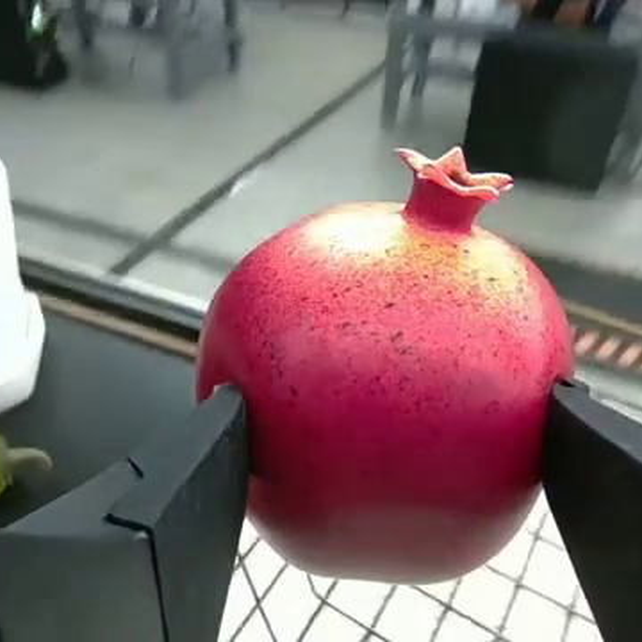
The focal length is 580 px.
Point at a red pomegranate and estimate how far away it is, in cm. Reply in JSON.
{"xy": [386, 336], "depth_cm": 9.6}
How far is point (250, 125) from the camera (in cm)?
288.2
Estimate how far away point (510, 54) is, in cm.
231.6
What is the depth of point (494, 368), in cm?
9.7
